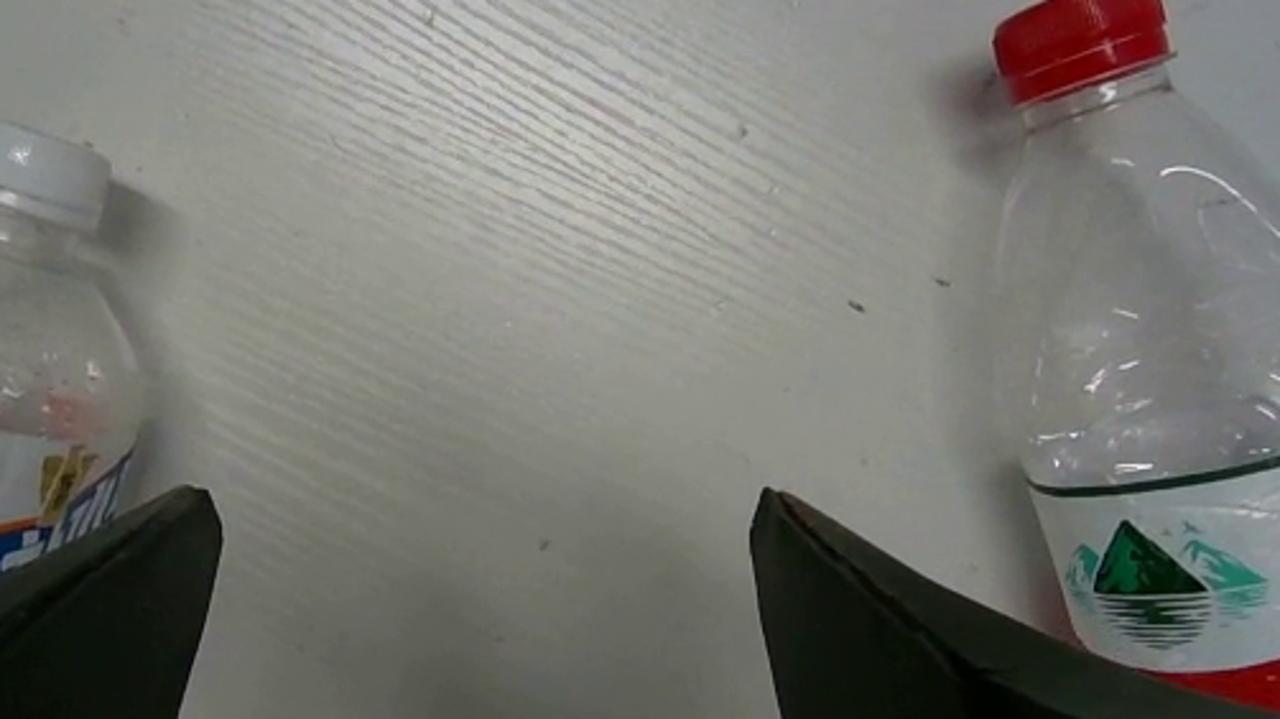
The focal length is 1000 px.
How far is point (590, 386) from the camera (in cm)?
25.2
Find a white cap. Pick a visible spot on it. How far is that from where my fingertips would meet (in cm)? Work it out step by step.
Where the fingertips would meet: at (483, 514), depth ≈ 14.9 cm
White cap: at (47, 177), depth ≈ 20.8 cm
Ahead = object depth - fingertip depth = 20.8 - 14.9 = 5.9 cm
Right of the fingertips ≈ -9.4 cm
Down from the fingertips ≈ -6.4 cm
Total distance = sqrt(ahead^2 + right^2 + down^2) = sqrt(5.9^2 + (-9.4)^2 + (-6.4)^2) = 12.8 cm
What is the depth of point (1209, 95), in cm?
24.3
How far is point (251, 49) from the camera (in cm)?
24.6
